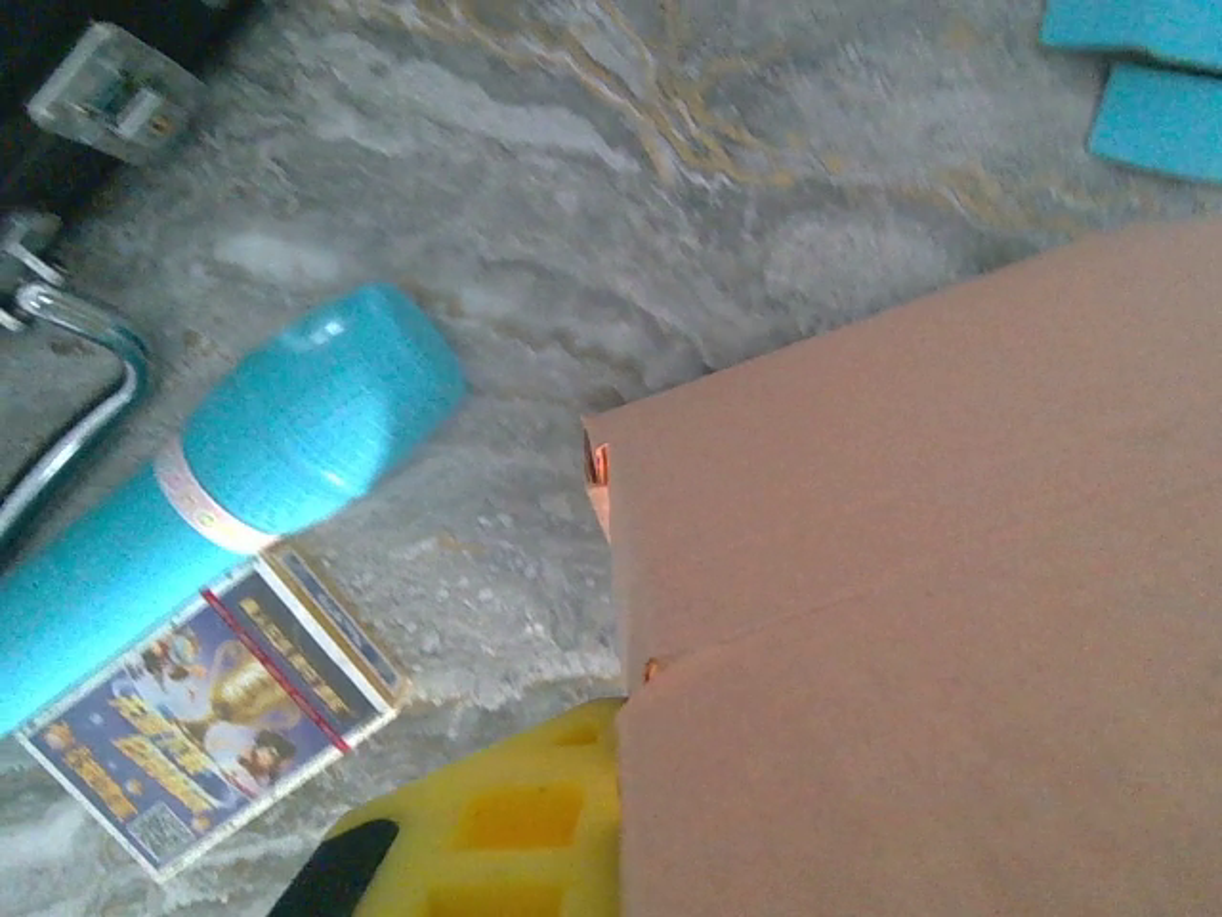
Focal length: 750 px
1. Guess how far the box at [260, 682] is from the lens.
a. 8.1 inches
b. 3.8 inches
a
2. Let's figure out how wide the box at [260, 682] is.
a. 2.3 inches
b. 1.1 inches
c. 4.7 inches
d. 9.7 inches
a
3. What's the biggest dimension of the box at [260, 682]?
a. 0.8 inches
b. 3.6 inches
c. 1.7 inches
b
